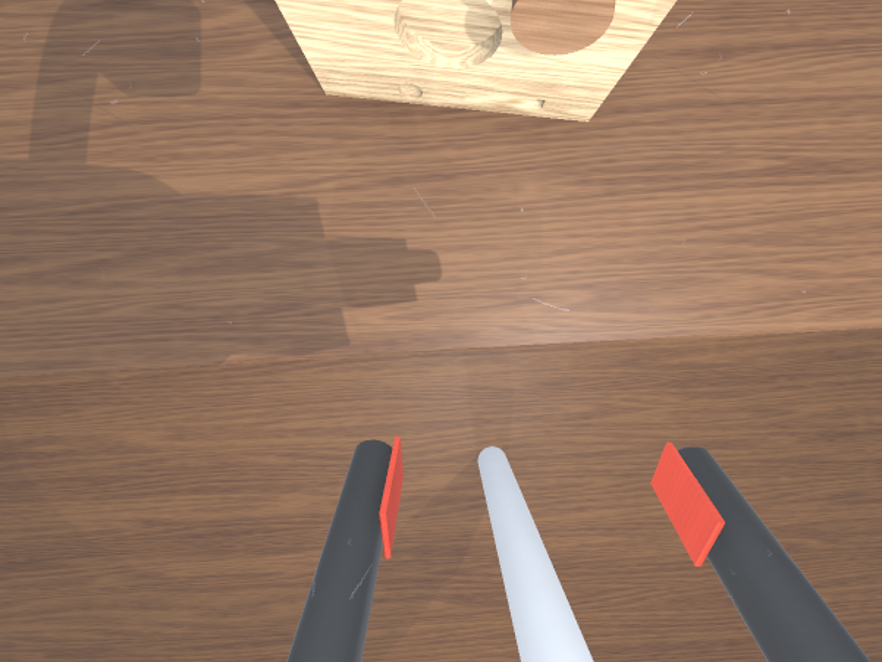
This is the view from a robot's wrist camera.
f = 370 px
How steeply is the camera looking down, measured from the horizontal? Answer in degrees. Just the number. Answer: 88
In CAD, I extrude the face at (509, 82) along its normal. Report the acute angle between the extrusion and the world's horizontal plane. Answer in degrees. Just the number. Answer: 0
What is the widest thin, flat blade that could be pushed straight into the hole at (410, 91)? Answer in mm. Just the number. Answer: 15
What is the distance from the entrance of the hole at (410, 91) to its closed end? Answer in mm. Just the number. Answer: 4
